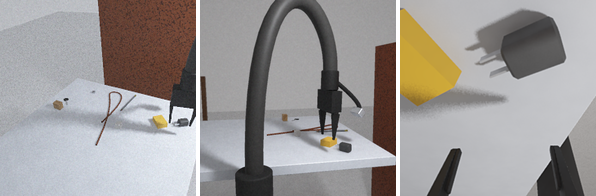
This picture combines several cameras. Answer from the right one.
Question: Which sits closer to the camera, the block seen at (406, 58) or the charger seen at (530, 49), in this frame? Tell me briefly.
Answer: Closer: the charger

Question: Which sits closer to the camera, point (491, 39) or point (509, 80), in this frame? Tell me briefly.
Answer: Closer: point (491, 39)

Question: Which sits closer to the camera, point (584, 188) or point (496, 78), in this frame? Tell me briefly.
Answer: Closer: point (496, 78)

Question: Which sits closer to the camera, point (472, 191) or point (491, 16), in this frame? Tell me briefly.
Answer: Closer: point (491, 16)

